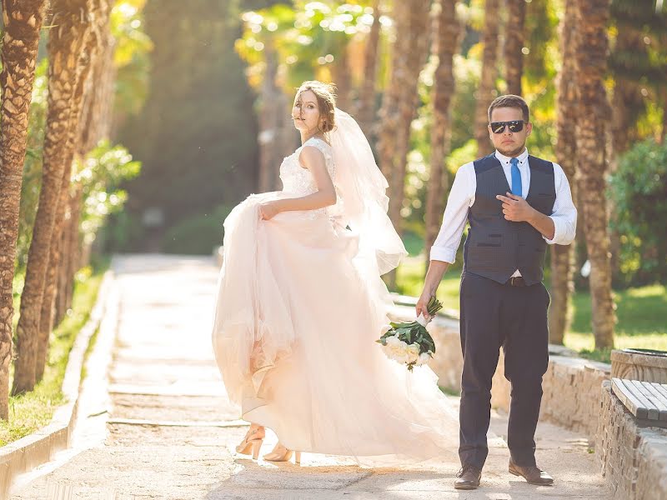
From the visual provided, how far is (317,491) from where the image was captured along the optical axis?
11.0 meters

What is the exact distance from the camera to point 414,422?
1286 cm

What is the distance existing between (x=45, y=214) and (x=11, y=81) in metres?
2.81

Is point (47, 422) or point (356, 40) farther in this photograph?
point (356, 40)

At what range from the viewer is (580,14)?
20348mm

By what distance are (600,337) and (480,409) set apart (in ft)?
32.2

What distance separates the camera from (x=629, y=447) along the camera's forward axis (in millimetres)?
10244

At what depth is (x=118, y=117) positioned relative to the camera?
76.7 metres

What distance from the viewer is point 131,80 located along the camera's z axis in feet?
227

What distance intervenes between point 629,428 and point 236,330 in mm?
3113

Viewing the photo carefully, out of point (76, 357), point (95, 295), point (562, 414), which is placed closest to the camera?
point (562, 414)

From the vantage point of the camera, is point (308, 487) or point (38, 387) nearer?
point (308, 487)

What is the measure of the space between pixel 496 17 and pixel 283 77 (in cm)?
2438

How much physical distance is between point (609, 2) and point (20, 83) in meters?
8.06

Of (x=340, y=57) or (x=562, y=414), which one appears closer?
(x=562, y=414)

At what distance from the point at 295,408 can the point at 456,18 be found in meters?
19.9

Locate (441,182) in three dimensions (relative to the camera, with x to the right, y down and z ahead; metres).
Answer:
(1.87, -1.16, 33.14)

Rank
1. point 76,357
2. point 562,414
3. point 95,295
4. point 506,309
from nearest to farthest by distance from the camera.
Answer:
point 506,309, point 562,414, point 76,357, point 95,295

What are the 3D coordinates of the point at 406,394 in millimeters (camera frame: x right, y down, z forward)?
(499, 990, 13076)

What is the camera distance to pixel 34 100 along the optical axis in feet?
71.7

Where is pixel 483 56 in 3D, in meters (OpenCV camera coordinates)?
(2.27, -2.94, 28.95)

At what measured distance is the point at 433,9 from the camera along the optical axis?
4380cm

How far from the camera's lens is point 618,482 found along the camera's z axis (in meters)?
10.8
